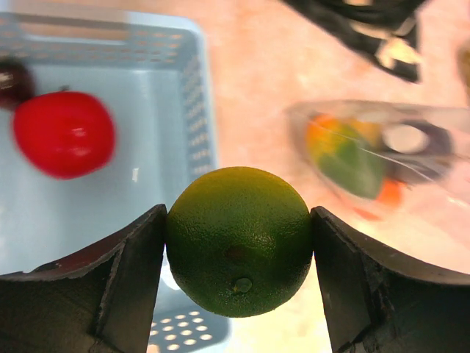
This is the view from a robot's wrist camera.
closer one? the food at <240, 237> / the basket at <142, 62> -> food
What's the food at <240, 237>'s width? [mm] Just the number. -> 63
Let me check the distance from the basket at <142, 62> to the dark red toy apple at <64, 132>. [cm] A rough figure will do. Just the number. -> 12
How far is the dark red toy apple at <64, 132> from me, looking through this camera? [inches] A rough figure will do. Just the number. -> 9
